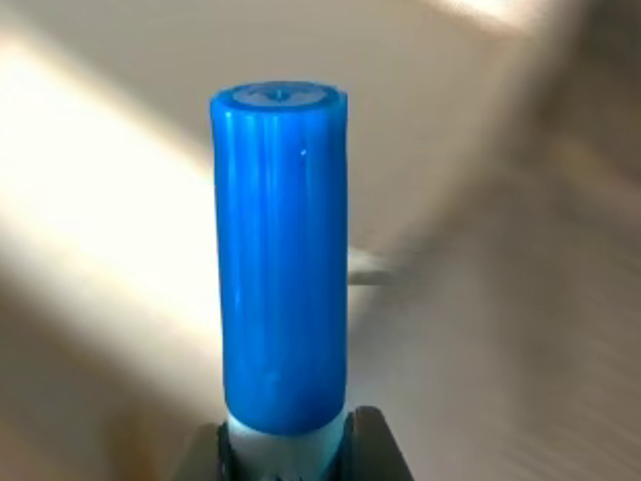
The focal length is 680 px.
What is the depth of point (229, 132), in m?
0.071
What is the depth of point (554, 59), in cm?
24.6
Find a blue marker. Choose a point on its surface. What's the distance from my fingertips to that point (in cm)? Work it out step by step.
Where the fingertips would meet: at (273, 472), depth: about 9.5 cm
Blue marker: at (277, 119), depth: about 6.9 cm
Forward = object depth - fingertip depth = 6.9 - 9.5 = -2.6 cm
Right of the fingertips: about 0.0 cm
Down from the fingertips: about -4.5 cm
Total distance = sqrt(forward^2 + right^2 + down^2) = sqrt((-2.6)^2 + 0.0^2 + (-4.5)^2) = 5.2 cm
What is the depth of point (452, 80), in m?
0.251
